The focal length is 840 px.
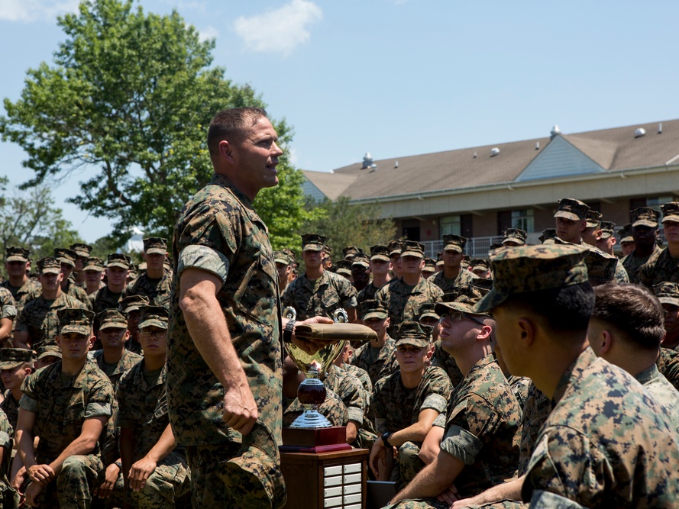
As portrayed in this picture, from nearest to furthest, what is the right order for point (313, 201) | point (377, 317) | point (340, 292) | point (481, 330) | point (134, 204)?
point (481, 330) < point (377, 317) < point (340, 292) < point (134, 204) < point (313, 201)

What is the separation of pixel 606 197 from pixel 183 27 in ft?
57.2

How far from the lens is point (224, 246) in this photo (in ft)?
10.6

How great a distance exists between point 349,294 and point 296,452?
5.83 metres

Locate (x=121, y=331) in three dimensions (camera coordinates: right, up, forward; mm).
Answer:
(-2033, -718, 7879)

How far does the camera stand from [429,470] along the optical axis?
4.12 meters

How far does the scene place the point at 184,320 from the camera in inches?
126

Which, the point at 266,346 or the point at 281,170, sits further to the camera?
the point at 281,170

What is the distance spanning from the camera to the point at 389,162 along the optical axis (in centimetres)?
4179

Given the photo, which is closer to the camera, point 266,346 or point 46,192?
point 266,346

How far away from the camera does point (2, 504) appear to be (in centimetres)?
652

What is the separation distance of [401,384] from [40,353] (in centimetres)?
350

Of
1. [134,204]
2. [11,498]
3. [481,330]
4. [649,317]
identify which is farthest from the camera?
[134,204]

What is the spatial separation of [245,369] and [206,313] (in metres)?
0.32

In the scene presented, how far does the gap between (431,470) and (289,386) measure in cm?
238

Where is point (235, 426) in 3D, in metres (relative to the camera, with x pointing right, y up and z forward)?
(-0.37, -0.61, 2.99)

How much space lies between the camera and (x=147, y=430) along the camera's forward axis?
6842mm

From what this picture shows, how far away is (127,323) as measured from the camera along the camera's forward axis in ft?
26.3

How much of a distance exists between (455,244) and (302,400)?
20.5ft

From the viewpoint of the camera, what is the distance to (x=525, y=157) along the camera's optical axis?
1360 inches

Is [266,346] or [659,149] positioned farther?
[659,149]

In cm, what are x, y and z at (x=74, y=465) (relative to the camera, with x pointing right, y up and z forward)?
(-204, -162, 652)

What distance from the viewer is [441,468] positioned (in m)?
4.11
